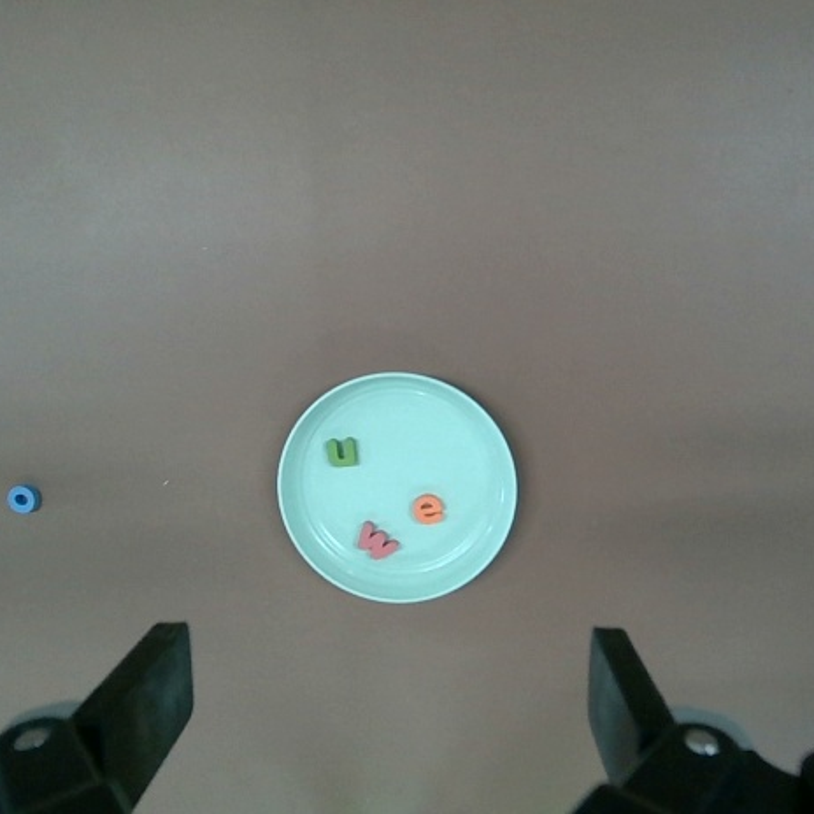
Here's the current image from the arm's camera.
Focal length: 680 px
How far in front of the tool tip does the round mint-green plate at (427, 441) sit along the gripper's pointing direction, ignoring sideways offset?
about 40.9 centimeters
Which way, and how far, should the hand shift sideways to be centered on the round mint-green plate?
0.3 centimeters to the right
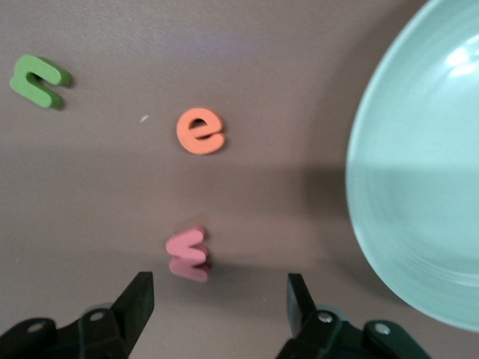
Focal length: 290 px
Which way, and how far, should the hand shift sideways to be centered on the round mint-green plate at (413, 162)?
10.7 centimeters to the right
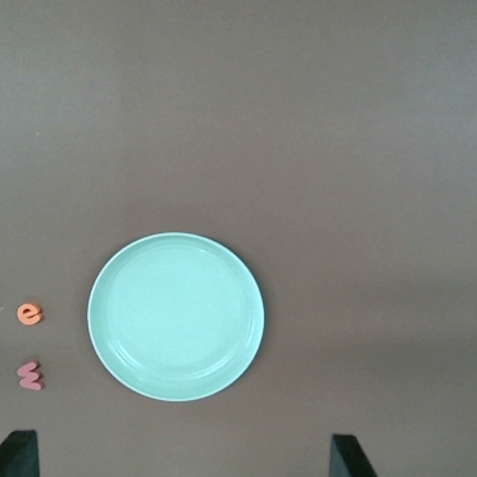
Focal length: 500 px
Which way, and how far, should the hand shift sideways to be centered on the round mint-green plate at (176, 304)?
3.7 centimeters to the left
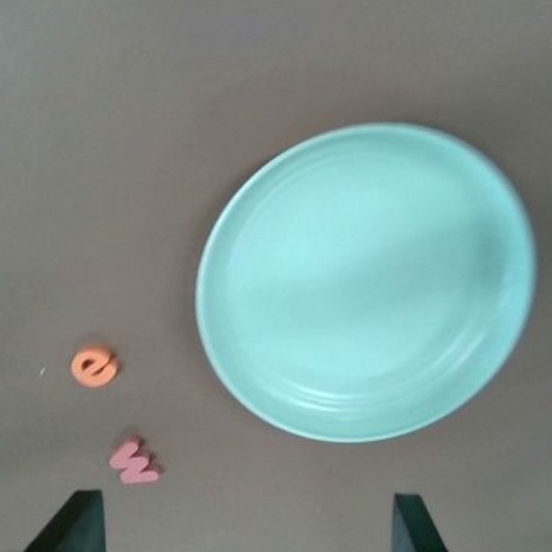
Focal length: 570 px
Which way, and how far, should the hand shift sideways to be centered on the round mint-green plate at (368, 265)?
6.0 centimeters to the right
